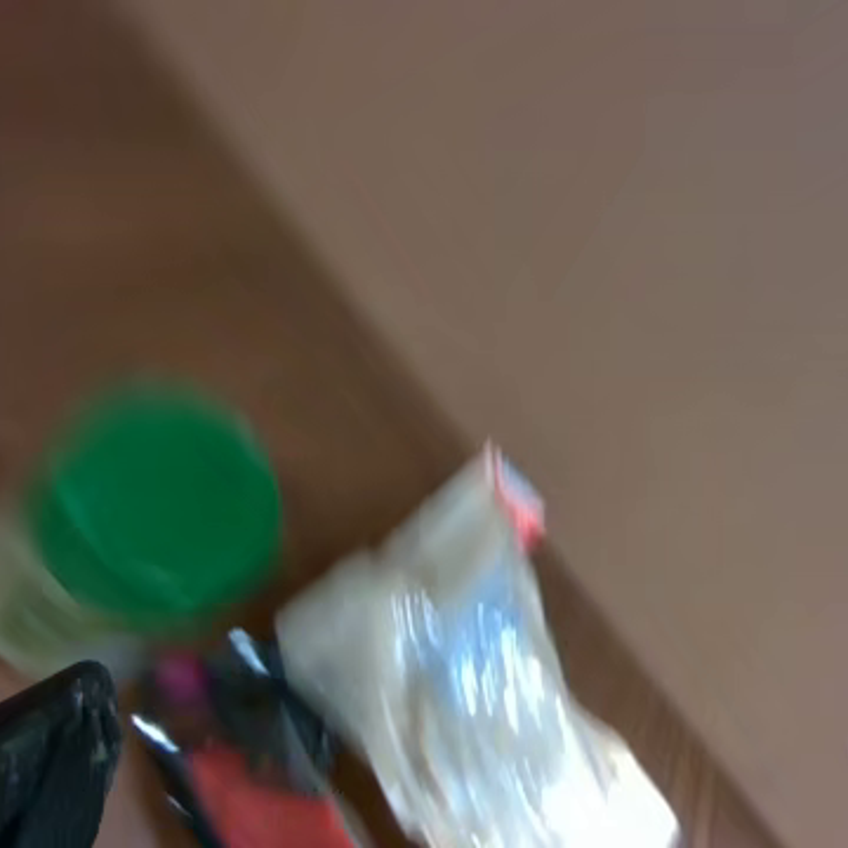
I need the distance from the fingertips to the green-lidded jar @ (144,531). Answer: 150 mm.
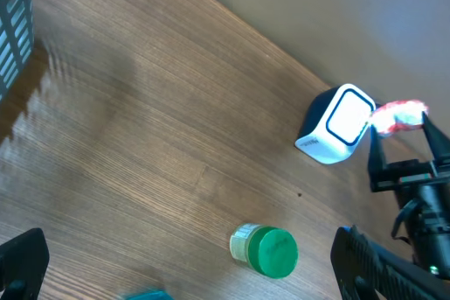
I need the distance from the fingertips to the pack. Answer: 404 mm.
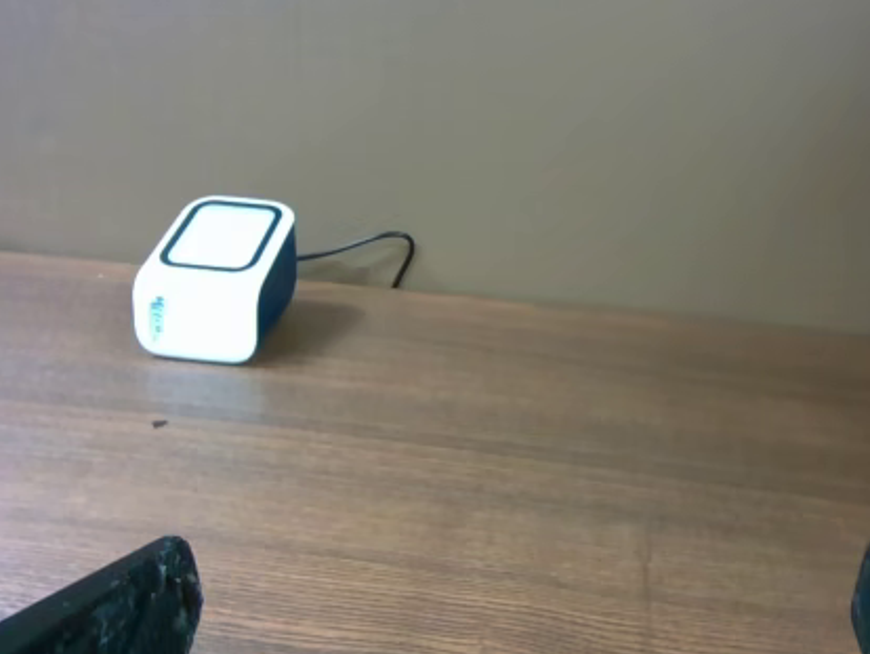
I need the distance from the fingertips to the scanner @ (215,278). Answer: 442 mm.
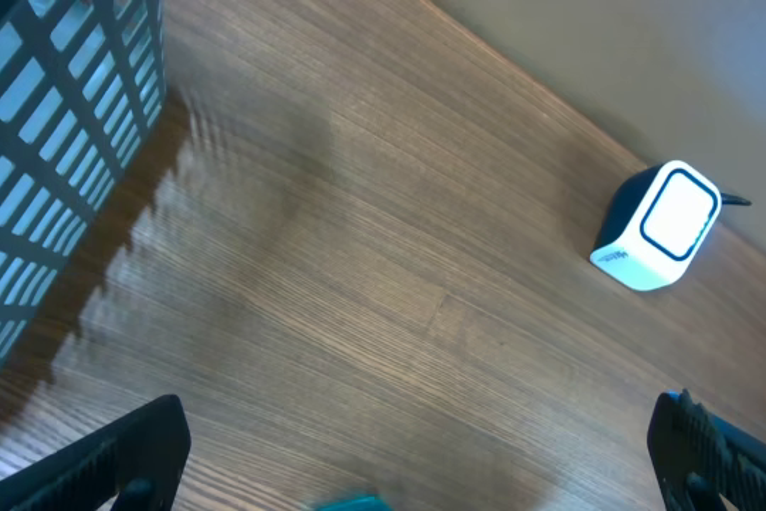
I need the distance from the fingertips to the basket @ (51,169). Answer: 254 mm.
